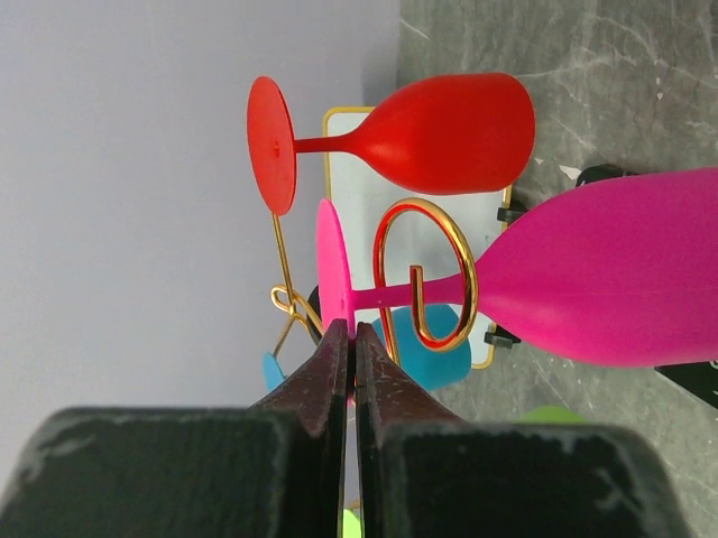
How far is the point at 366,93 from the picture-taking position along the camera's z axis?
1.892 ft

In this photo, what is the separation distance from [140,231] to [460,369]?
38.8cm

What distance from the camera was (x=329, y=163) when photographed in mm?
513

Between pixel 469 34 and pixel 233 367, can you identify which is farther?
pixel 233 367

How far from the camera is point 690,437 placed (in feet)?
1.183

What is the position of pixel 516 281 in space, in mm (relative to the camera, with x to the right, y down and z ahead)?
(58, 4, 161)

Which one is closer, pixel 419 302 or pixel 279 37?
pixel 419 302

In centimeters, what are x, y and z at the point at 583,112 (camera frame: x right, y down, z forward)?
(19.3, -13.6, 37.2)

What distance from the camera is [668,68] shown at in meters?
0.309

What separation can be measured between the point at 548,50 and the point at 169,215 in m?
0.432

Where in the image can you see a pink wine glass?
(606, 280)

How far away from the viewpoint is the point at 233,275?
592mm

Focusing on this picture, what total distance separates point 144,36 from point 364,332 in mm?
444

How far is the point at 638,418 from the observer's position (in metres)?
0.397

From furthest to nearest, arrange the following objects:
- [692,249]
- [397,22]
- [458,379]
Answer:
[397,22]
[458,379]
[692,249]

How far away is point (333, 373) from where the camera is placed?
9.7 centimetres

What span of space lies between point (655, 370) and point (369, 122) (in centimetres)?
30.4

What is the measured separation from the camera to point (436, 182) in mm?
287
